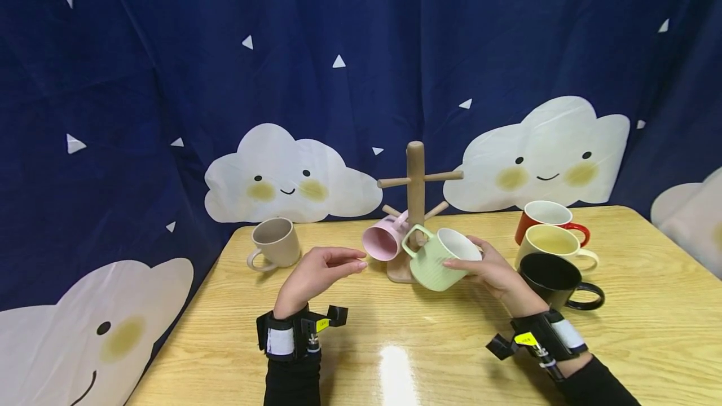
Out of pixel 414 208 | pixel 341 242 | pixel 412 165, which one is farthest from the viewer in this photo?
pixel 341 242

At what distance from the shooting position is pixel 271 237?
58.9 centimetres

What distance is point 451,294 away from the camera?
0.510 metres

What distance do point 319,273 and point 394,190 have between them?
36.9 cm

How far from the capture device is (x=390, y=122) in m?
0.550

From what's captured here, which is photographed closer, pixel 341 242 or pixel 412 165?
pixel 412 165

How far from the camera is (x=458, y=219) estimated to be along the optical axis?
0.670m

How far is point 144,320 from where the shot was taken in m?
0.435

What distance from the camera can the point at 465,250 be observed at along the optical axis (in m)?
0.441

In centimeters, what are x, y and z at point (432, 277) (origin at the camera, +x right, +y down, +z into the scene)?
(12.5, 13.9, 45.1)

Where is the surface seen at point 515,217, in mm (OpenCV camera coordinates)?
(387, 41, 665)

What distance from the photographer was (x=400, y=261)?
0.557m

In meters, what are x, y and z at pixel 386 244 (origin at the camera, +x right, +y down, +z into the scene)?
(0.061, 0.099, 0.577)

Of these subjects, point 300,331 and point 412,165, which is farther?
point 412,165

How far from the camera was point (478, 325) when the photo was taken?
459 millimetres

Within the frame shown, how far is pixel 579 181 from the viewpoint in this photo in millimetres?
609

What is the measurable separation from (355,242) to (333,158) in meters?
0.223

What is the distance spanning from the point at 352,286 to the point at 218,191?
0.410 meters

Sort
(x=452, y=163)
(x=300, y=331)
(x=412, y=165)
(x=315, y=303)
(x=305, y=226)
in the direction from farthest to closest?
(x=305, y=226)
(x=452, y=163)
(x=315, y=303)
(x=412, y=165)
(x=300, y=331)

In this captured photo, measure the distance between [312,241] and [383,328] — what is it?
28.9 centimetres

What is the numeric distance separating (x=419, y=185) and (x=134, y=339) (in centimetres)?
52.5

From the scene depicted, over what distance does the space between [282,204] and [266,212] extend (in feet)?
0.198

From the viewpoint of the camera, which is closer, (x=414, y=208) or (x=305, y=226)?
(x=414, y=208)
